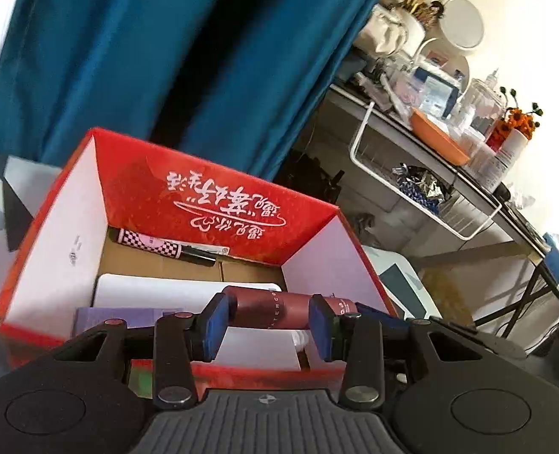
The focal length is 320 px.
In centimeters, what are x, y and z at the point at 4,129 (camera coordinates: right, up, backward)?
(-37.5, 13.4, -29.9)

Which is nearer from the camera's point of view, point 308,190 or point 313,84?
point 313,84

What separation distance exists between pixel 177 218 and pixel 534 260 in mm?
759

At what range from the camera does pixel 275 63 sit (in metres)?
0.369

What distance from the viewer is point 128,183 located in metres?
0.302

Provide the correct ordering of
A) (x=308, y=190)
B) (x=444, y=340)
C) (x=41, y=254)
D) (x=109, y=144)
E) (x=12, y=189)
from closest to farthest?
(x=444, y=340) → (x=41, y=254) → (x=109, y=144) → (x=12, y=189) → (x=308, y=190)

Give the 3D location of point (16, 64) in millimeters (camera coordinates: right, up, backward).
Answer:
(-308, 193, -240)

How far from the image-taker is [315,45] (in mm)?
370

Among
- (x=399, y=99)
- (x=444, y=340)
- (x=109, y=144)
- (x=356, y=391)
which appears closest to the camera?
(x=356, y=391)

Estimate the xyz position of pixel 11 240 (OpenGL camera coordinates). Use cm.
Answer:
(-28.5, -1.5, -25.0)

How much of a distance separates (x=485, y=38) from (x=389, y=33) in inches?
23.47

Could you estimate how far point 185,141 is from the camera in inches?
16.90

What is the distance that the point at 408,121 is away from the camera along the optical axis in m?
0.562

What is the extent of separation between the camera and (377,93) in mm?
559

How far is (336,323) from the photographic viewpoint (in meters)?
0.105

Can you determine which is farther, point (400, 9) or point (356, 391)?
point (400, 9)

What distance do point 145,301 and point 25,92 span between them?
0.314 meters

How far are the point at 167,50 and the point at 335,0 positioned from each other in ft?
0.704

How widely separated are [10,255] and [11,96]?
21.0 centimetres

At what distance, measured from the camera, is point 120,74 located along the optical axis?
0.302m

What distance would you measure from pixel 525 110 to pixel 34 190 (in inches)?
53.73

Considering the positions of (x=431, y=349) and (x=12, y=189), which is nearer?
(x=431, y=349)

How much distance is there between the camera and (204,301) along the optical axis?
0.860 ft
